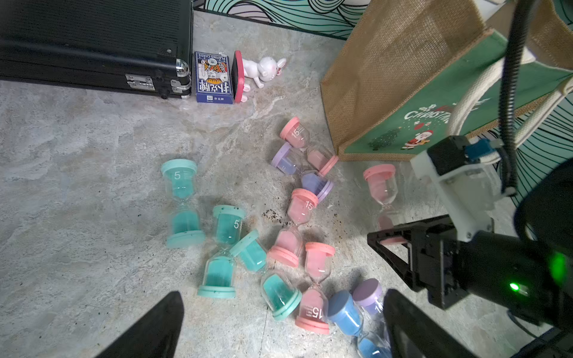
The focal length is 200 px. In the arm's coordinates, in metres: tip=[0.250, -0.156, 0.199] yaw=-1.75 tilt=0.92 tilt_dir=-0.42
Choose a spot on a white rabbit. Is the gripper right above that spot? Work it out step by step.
White rabbit: pixel (261, 71)
Where the gripper would land: (238, 284)
Gap right in the picture: about 0.008 m
Gap up in the picture: about 0.325 m
Picture right, in the arm's axes = (cos(yaw), sin(yaw)) = (cos(-1.75), sin(-1.75)) = (-0.178, -0.984)
Picture up, in the arm's axes = (-sin(yaw), cos(yaw)) = (0.984, -0.178)
Move = gap right * picture right + gap up * picture up = 0.008 * (-0.178, -0.984) + 0.325 * (0.984, -0.178) = (0.318, -0.066) m
Goal = tip + move = (0.250, -0.156) + (0.318, -0.066) = (0.568, -0.222) m
Distance to move = sqrt(0.318^2 + (-0.066)^2) = 0.325 m
Lined up (within 0.02 m)? 0.325 >= 0.02, so no
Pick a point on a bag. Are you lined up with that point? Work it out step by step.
Bag: pixel (420, 47)
Where the gripper would land: (238, 284)
Gap right in the picture: about 0.173 m
Gap up in the picture: about 0.242 m
Picture right, in the arm's axes = (cos(yaw), sin(yaw)) = (cos(-1.75), sin(-1.75)) = (-0.178, -0.984)
Picture up, in the arm's axes = (-sin(yaw), cos(yaw)) = (0.984, -0.178)
Move = gap right * picture right + gap up * picture up = 0.173 * (-0.178, -0.984) + 0.242 * (0.984, -0.178) = (0.207, -0.213) m
Goal = tip + move = (0.250, -0.156) + (0.207, -0.213) = (0.457, -0.369) m
Distance to move = sqrt(0.207^2 + (-0.213)^2) = 0.297 m
Lined up (within 0.02 m)? 0.297 >= 0.02, so no
